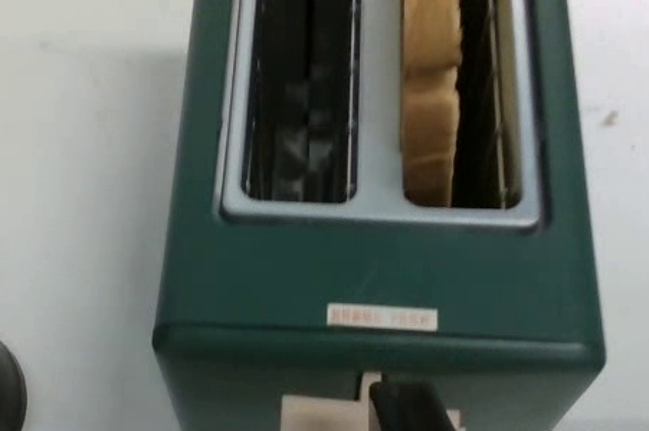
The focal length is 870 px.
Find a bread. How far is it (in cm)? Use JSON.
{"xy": [430, 85], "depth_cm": 25.0}
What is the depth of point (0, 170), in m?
0.46
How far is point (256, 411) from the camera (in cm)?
28.5
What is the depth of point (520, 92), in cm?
27.5
